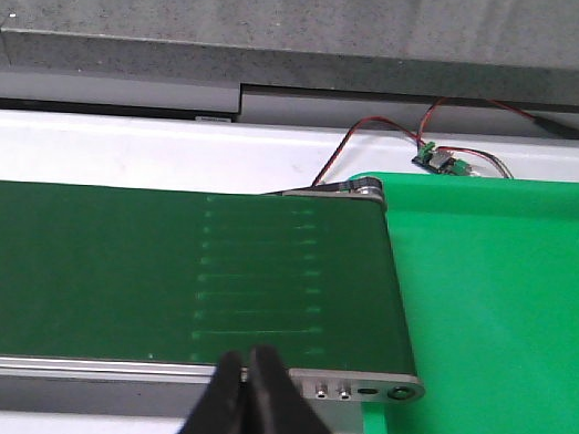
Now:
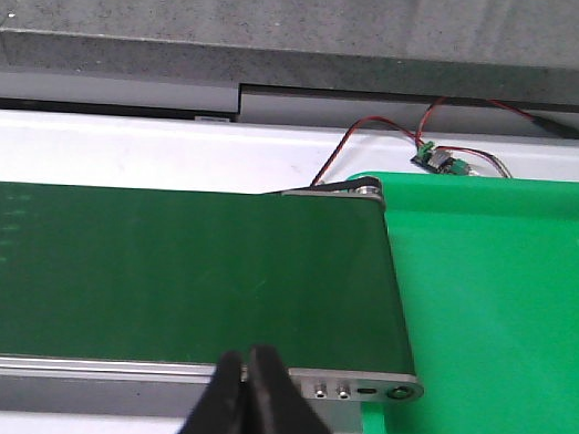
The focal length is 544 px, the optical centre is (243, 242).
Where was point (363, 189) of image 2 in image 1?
[364, 190]
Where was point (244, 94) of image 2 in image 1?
[244, 94]
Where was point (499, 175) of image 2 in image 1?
[500, 175]
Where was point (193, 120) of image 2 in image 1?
[193, 120]
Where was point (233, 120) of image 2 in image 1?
[233, 120]
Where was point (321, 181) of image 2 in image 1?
[322, 181]
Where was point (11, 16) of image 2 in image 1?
[12, 16]
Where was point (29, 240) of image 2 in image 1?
[29, 240]
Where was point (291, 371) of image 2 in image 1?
[292, 372]
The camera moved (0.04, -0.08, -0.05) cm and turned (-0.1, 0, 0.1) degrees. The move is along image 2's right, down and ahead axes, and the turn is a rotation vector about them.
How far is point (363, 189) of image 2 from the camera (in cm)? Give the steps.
Same point in image 1: (364, 190)
Lens distortion: small
Corrected for the turn = (364, 190) rotated by (0.1, 0, -0.1) degrees = (364, 189)
Shift in x = 364 - 363 = 1 px, too small to triangulate
Depth by eye ≈ 41.9 cm
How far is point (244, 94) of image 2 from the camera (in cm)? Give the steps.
Same point in image 1: (244, 94)
Lens distortion: small
Corrected for the turn = (244, 94) rotated by (0.1, 0, -0.1) degrees = (244, 93)
Shift in y = 93 - 94 = -1 px, too small to triangulate
Depth by eye ≈ 56.7 cm
